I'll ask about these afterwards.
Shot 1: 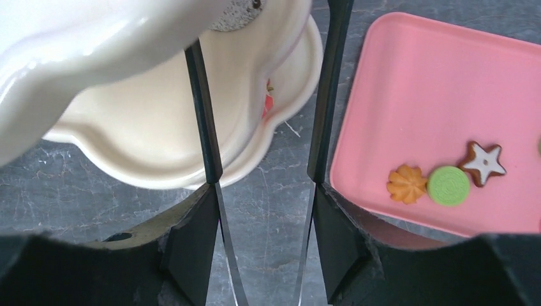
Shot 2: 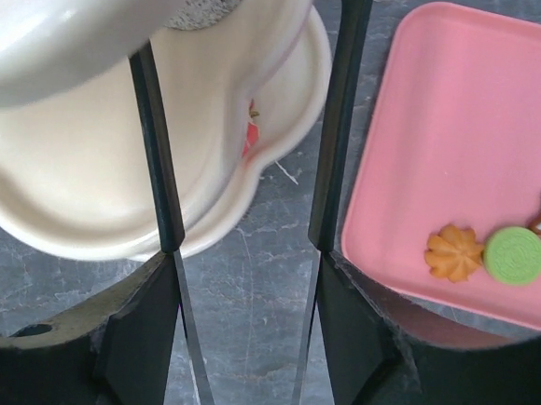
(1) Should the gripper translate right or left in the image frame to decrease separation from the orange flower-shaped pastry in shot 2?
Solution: right
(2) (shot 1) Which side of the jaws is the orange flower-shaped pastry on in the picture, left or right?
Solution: right
